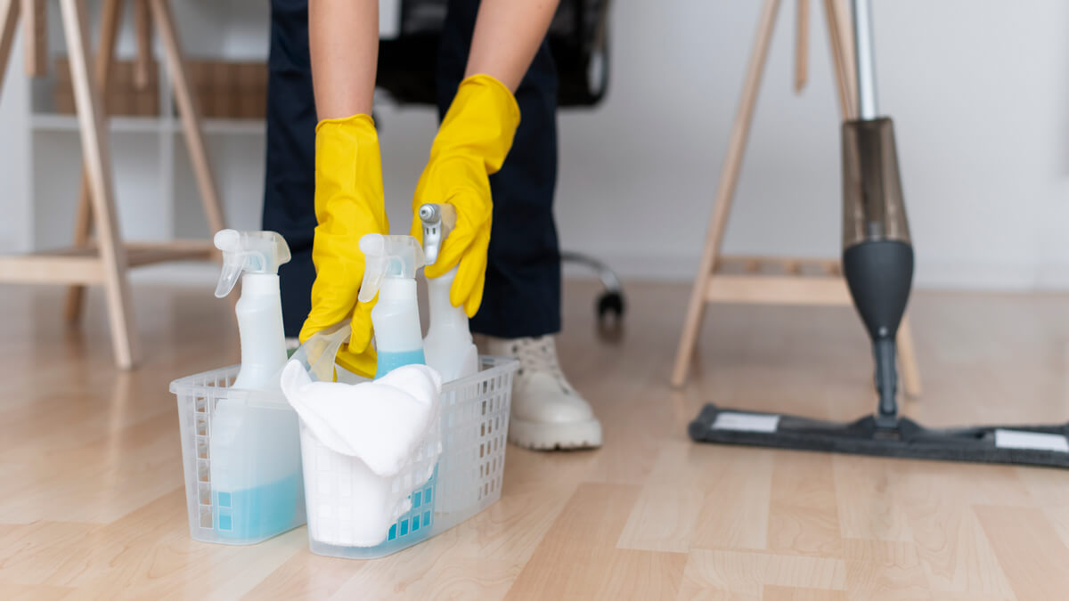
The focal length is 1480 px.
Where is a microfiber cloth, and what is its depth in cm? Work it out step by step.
Position in the image: (369, 414)
Edge pixels: (289, 403), (435, 425)
Apparent size = √((435 - 289)² + (425 - 403)²) = 148 px
Actual size ≈ 12.2 cm
Depth = focal length · actual size / apparent size = 1480 · 12.2 / 148 = 122.0 cm
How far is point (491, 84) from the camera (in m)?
1.53
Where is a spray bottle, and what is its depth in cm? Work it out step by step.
Position in the image: (256, 402)
Edge pixels: (253, 232), (256, 540)
Apparent size = √((256 - 253)² + (540 - 232)²) = 308 px
Actual size ≈ 27.5 cm
Depth = focal length · actual size / apparent size = 1480 · 27.5 / 308 = 132.1 cm
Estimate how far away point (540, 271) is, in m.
1.86
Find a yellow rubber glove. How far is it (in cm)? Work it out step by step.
Position in the image: (346, 232)
Edge pixels: (343, 365), (349, 117)
Apparent size = √((349 - 343)² + (365 - 117)²) = 248 px
Actual size ≈ 23.9 cm
Depth = focal length · actual size / apparent size = 1480 · 23.9 / 248 = 142.6 cm
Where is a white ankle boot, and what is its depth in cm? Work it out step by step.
Position in the image: (544, 399)
Edge pixels: (511, 339), (573, 448)
Apparent size = √((573 - 511)² + (448 - 339)²) = 125 px
Actual size ≈ 14.7 cm
Depth = focal length · actual size / apparent size = 1480 · 14.7 / 125 = 174.0 cm
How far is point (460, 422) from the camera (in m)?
1.38
